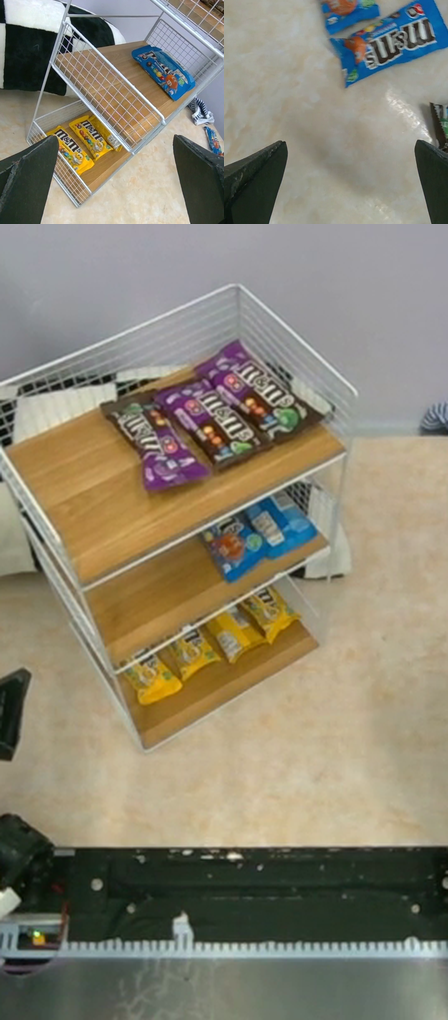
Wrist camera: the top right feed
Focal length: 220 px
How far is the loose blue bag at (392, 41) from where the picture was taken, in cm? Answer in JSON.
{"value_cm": 21.5}
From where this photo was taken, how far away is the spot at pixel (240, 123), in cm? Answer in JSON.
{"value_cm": 26.2}
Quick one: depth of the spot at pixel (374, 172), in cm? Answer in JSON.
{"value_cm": 23.8}
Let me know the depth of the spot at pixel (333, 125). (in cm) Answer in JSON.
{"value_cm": 24.7}
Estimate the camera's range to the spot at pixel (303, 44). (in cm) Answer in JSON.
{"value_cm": 25.6}
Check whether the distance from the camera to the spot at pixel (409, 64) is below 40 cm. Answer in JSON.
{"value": true}
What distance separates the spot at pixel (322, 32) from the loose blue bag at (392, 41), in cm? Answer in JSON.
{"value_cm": 8.5}
